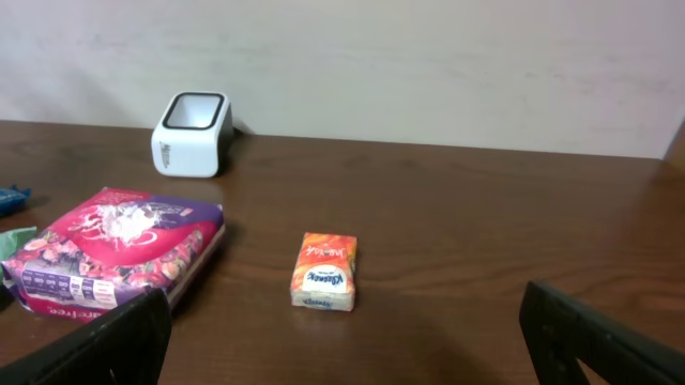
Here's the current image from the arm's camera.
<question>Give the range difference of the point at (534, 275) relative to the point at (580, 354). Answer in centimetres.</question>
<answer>27.2cm</answer>
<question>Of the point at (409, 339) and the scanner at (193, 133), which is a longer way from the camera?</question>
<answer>the scanner at (193, 133)</answer>
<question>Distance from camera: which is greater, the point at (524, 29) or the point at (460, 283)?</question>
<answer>the point at (524, 29)</answer>
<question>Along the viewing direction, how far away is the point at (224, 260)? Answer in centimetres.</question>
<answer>34.7cm</answer>
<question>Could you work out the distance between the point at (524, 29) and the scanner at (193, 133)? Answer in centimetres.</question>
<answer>49.7cm</answer>
